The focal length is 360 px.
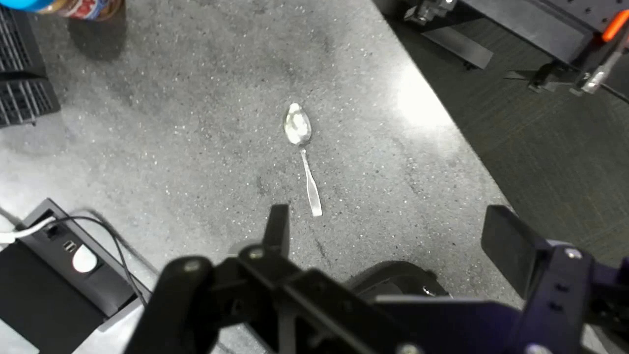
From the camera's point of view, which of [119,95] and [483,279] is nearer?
[119,95]

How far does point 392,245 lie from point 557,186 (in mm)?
1332

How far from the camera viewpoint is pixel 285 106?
502 mm

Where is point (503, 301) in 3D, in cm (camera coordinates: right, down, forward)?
(30.8, 20.5, 59.6)

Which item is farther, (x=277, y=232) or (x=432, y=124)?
(x=432, y=124)

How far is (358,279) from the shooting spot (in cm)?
58.6

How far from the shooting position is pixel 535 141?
1490mm

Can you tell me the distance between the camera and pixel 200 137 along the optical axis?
0.522 meters

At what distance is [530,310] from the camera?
0.085 meters

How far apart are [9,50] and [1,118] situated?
0.085 m

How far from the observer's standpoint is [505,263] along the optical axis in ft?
0.469

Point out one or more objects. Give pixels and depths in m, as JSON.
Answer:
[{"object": "worktop", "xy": [211, 162], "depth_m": 0.534}, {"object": "spoon", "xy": [305, 162], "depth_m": 0.528}]

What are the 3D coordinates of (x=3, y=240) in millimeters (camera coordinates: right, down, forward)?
(-497, 99, 572)

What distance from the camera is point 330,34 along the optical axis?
469mm

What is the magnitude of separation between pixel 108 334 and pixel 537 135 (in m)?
1.591

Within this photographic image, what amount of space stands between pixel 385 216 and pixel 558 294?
1.522 ft

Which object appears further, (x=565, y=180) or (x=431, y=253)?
(x=565, y=180)

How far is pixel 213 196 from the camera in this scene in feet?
1.811
